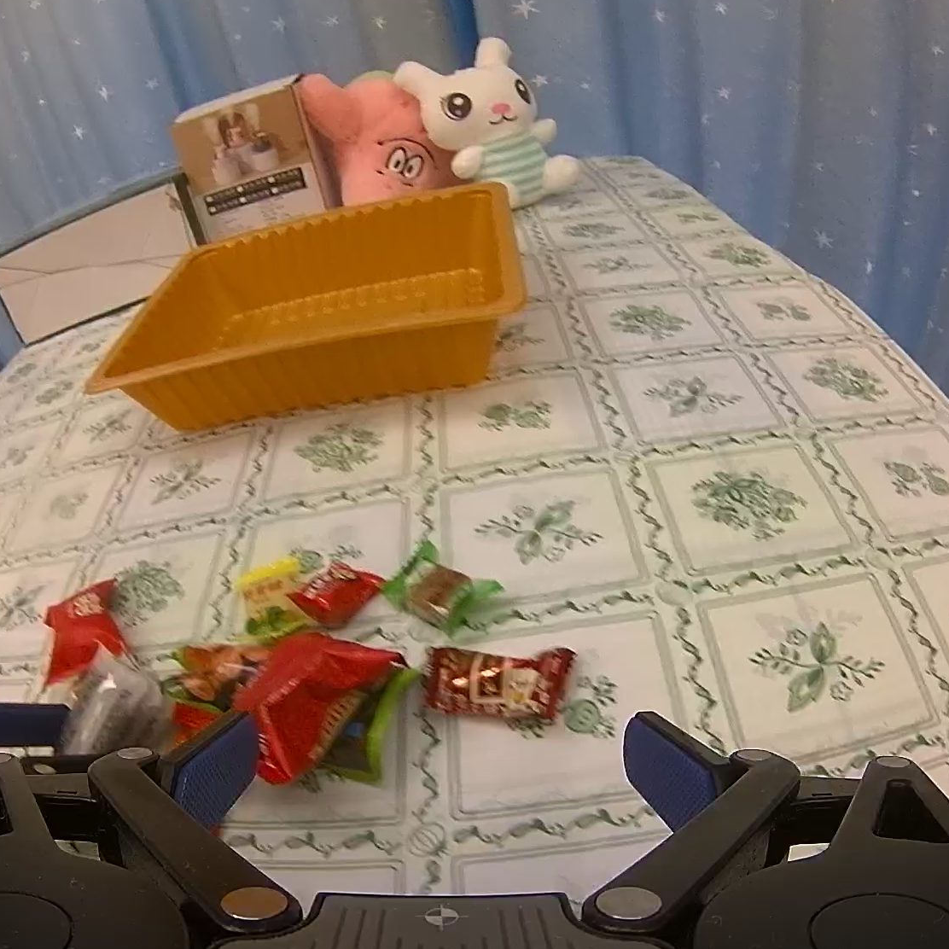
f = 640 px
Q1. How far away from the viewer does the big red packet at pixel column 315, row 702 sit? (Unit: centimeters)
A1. Roughly 19.6 cm from the viewpoint.

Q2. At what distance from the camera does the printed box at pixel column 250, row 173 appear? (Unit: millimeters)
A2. It's about 526 mm away.

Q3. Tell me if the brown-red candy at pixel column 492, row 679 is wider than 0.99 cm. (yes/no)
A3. Yes

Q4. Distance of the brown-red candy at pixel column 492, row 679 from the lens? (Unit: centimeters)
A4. That's 21.5 cm.

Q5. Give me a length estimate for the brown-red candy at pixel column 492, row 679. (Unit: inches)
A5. It comes to about 2.0 in.

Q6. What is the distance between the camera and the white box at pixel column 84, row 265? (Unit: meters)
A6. Roughly 0.557 m from the viewpoint.

